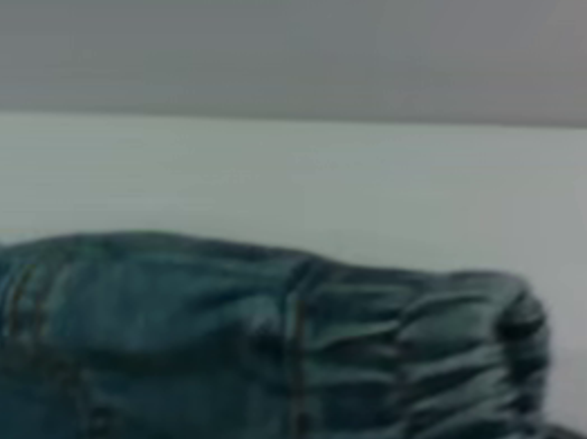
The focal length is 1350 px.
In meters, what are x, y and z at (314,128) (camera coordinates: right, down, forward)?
(0.006, -0.027, 0.397)

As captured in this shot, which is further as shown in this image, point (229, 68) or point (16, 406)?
point (229, 68)

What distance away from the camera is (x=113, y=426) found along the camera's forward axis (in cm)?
28.3

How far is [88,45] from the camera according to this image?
0.407 metres

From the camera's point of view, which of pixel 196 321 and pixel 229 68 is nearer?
pixel 196 321

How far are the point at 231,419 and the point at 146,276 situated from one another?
0.034m

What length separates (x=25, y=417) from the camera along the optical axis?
290mm

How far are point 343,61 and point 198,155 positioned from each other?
51 mm

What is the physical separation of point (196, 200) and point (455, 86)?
3.13 inches

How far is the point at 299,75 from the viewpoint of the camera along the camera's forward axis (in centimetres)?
39.7

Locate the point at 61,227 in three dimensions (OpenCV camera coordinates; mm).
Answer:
(-67, 2, 390)

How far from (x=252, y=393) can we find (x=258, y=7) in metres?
0.144

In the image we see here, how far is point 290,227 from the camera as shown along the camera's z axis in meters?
0.370

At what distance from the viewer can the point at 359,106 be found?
400 mm

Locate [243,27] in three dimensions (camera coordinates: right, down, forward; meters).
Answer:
(-0.014, -0.055, 0.388)

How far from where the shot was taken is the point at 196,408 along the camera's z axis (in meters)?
0.276

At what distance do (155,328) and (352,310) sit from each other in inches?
1.60

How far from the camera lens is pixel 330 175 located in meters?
0.380

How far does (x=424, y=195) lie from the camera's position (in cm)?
36.7

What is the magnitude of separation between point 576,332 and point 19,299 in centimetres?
13.0

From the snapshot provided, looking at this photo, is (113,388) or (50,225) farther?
(50,225)
